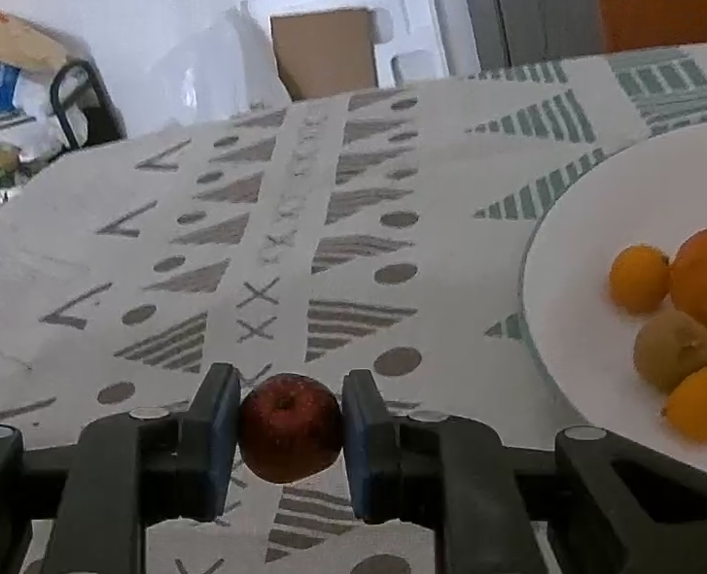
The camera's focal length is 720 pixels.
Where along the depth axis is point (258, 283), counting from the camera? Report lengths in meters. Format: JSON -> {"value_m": 0.34}
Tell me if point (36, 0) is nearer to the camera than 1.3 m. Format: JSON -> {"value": false}
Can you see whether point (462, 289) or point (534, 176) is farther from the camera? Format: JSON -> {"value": "point (534, 176)"}
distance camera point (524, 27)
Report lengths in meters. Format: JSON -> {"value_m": 1.62}
